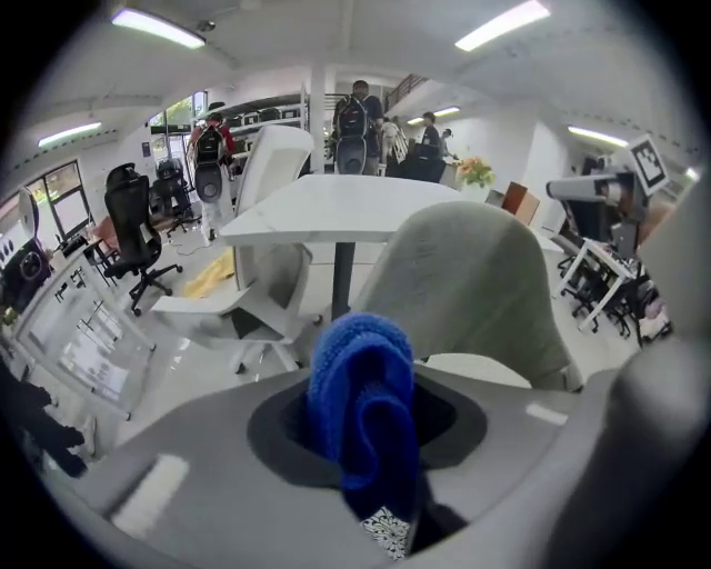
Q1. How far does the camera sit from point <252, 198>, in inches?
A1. Approximately 9.8 inches.

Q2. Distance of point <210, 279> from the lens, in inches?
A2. Approximately 20.7 inches.

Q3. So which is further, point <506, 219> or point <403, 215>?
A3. Point <403, 215>.

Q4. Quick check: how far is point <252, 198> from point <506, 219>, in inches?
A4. Approximately 15.4 inches.

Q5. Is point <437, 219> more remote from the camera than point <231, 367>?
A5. No.

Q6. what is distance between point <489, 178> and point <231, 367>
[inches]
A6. Approximately 49.3 inches.

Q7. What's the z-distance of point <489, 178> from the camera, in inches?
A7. Approximately 14.4 inches.

